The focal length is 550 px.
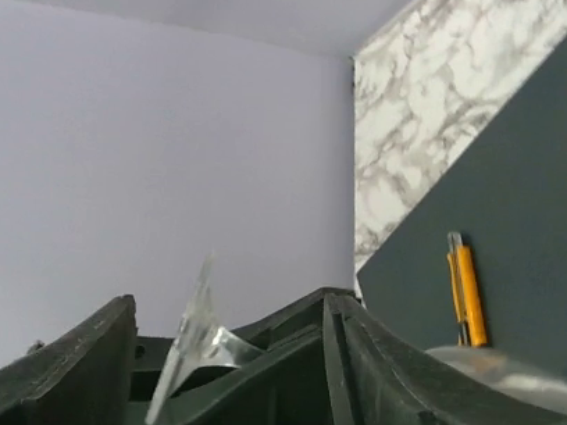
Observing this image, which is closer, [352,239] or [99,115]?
[99,115]

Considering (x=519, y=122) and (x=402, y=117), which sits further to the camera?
(x=402, y=117)

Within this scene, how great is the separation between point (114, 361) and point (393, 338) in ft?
0.200

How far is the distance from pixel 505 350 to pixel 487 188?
17.5 cm

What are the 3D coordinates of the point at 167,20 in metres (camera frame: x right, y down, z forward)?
(-0.195, -0.322, 0.917)

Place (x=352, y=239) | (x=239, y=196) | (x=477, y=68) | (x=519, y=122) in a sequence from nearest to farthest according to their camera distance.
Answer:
(x=519, y=122)
(x=477, y=68)
(x=239, y=196)
(x=352, y=239)

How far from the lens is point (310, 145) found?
3.288 ft

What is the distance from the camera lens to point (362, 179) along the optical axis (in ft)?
3.091

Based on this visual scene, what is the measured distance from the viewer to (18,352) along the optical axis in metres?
0.747

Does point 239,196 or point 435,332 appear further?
point 239,196

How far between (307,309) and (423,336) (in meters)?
0.536

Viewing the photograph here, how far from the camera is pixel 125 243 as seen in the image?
839 mm

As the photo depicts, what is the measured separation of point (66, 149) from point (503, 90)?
620 mm

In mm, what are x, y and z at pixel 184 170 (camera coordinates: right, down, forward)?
(-165, -70, 899)

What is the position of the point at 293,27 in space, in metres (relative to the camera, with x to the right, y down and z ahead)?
(0.017, -0.319, 0.953)

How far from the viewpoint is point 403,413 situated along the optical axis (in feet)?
0.246

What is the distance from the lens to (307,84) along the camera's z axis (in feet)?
3.358

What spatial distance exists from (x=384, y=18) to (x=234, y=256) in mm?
463

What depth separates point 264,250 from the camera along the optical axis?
3.056 ft

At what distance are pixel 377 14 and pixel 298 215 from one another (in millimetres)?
360

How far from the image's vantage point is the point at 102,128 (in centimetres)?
85.5

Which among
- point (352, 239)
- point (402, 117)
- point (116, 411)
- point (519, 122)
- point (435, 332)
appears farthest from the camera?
point (352, 239)

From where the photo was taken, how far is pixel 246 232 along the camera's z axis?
3.031ft
